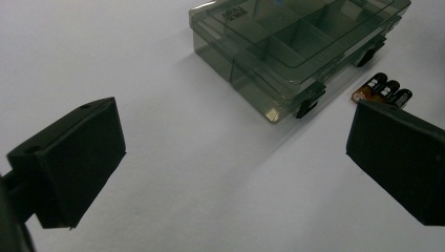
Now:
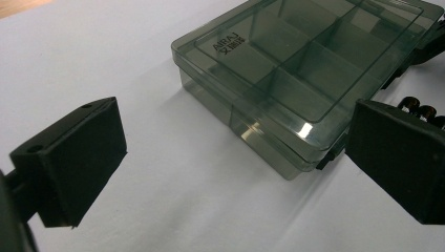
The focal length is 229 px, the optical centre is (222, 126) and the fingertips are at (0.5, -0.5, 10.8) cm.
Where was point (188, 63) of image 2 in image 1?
[201, 26]
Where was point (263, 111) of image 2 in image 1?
[258, 61]
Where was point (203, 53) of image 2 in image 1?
[213, 18]
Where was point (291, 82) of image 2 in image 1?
[282, 46]
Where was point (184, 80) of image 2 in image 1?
[196, 44]
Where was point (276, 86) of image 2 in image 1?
[270, 49]
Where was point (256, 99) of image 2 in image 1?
[252, 53]
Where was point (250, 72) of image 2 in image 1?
[250, 35]
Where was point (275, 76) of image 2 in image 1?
[270, 41]
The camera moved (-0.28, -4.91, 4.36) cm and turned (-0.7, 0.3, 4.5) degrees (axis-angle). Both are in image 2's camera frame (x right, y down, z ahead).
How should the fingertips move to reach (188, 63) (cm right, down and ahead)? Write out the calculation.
Same point in image 1: (201, 26)
Lens distortion: small
Corrected for the turn = (201, 26) rotated by (0.7, -0.3, -4.5) degrees = (192, 25)
Shift in y = 25 - 63 = -38 px
Pixels from centre = 25 - 126 = -101 px
Depth = (focal length * move down - pixels from centre * move ahead) / shift = (229 * (-4.91) - (-101) * 4.36) / (-38) = (-1124.39 - (-440.36)) / (-38) = -684.03 / (-38) = 18.0 cm
Right of the camera = (x - centre x) * depth / focal length = (188 - 222) * 18.0 / 229 = -2.7 cm
Down from the camera = (y - centre y) * depth / focal length = (63 - 126) * 18.0 / 229 = -5.0 cm
From the fingertips = (right, down, depth) - fingertips = (-2.7, -5.0, 18.0) - (0.5, -0.5, 10.8) = (-3.2, -4.5, 7.2) cm
Between the fingers? no
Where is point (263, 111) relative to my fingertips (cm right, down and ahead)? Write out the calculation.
Same point in image 1: (258, 61)
Lens distortion: small
Corrected for the turn = (258, 61) rotated by (0.7, -0.3, -4.5) degrees = (252, 55)
Shift in y = 55 - 111 = -56 px
Pixels from centre = 55 - 126 = -71 px
Depth = (focal length * move down - pixels from centre * move ahead) / shift = (229 * (-4.91) - (-71) * 4.36) / (-56) = (-1124.39 - (-309.56)) / (-56) = -814.83 / (-56) = 14.6 cm
Right of the camera = (x - centre x) * depth / focal length = (263 - 222) * 14.6 / 229 = 2.6 cm
Down from the camera = (y - centre y) * depth / focal length = (111 - 126) * 14.6 / 229 = -1.0 cm
From the fingertips = (right, down, depth) - fingertips = (2.6, -1.0, 14.6) - (0.5, -0.5, 10.8) = (2.1, -0.5, 3.8) cm
Between the fingers? no
